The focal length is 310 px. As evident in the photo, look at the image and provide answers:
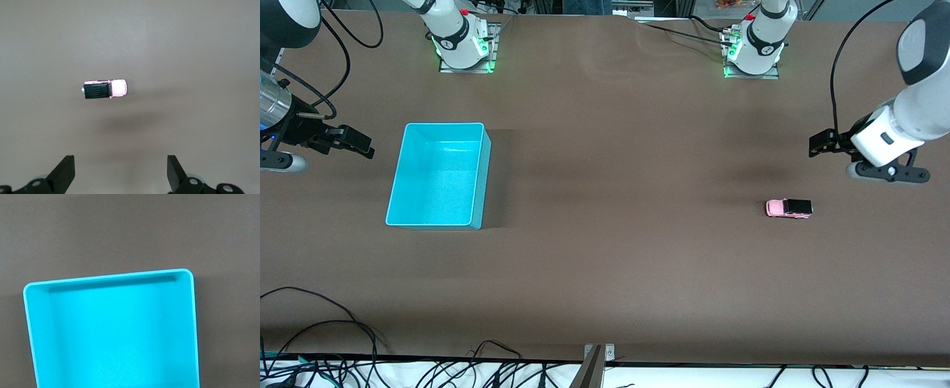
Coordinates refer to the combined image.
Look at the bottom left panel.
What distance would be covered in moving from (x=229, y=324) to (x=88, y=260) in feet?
0.844

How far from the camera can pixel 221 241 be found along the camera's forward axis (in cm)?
51.4

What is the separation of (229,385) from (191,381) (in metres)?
0.097

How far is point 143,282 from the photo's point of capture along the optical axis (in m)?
0.509

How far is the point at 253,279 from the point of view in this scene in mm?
516

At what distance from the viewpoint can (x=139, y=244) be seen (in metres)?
0.515

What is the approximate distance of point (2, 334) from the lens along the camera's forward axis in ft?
1.715

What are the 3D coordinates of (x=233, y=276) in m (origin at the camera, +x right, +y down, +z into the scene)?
(0.170, -0.023, 0.516)

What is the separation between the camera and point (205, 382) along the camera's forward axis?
52.4 centimetres

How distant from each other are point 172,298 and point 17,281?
258 millimetres

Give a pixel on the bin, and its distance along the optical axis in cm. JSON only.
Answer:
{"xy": [116, 377], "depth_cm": 52.6}

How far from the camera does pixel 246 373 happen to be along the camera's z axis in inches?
20.61

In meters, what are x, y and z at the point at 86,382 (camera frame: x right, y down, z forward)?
(-0.076, 0.160, 0.526)

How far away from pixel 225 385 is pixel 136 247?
11.03 inches

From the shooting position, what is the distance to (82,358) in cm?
52.3
